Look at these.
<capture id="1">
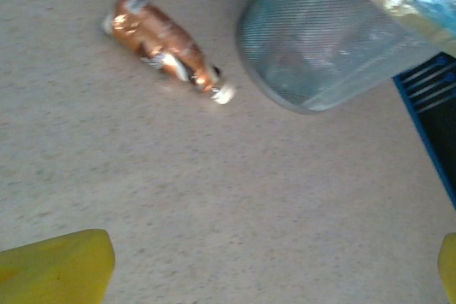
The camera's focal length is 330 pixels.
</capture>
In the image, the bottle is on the left.
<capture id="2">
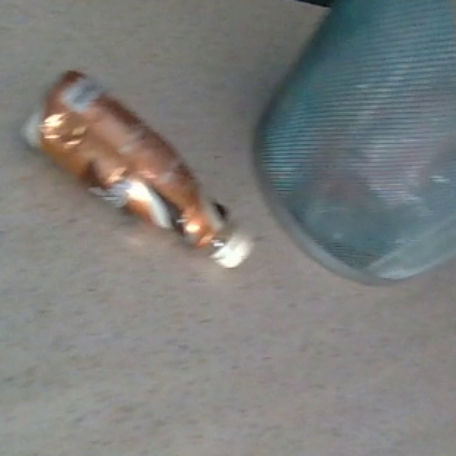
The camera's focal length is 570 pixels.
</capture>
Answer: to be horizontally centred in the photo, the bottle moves right.
